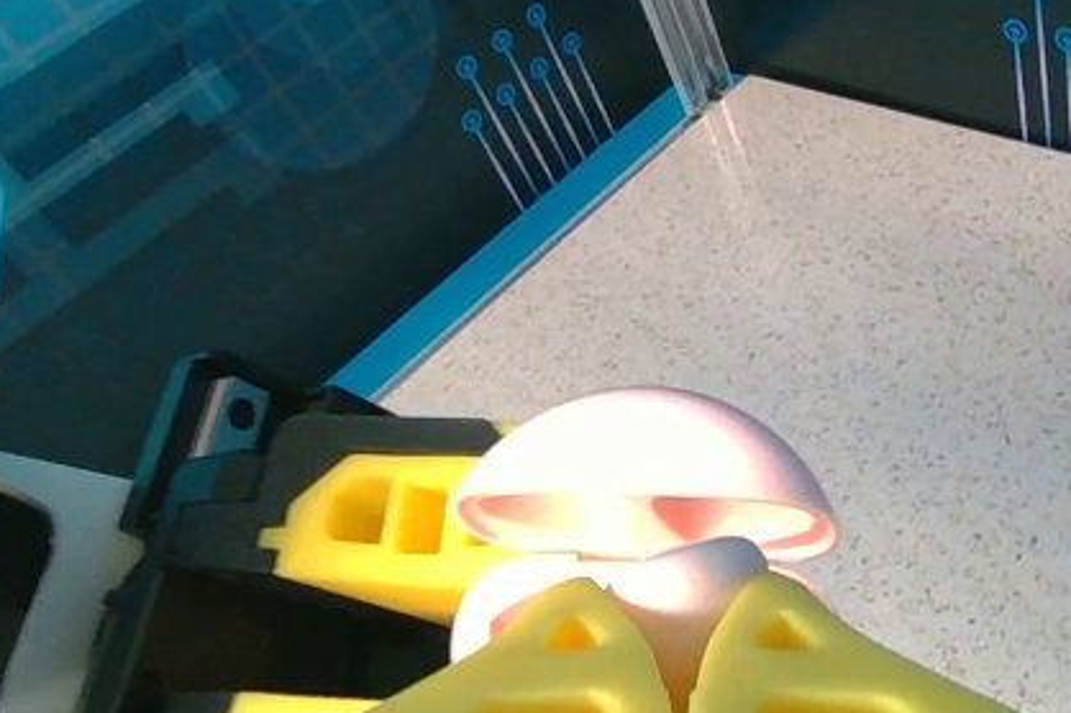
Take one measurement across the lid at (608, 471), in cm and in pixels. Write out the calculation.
Physical span ≈ 4.1 cm
Endpoints: (475, 470), (813, 475)
Span in pixels = sqrt((813 - 475)^2 + (475 - 470)^2) = 338 px
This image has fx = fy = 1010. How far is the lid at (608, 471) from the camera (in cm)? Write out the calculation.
Depth = focal length * physical span / span in pixels = 1010 * 4.1 / 338 = 12.3 cm
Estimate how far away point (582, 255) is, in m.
0.775
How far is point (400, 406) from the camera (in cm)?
71.6
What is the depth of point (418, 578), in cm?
14.4
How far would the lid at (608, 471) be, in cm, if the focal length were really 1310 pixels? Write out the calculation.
Depth = focal length * physical span / span in pixels = 1310 * 4.1 / 338 = 15.9 cm
